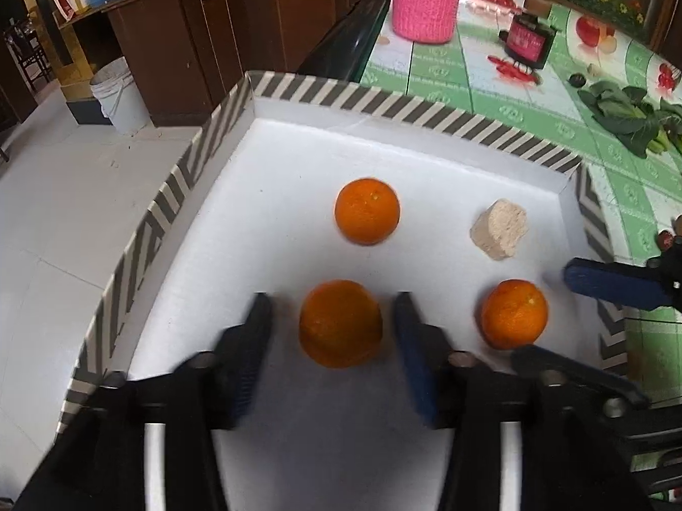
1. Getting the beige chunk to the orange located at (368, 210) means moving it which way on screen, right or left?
Left.
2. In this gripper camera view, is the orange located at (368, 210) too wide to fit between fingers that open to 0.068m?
Nope.
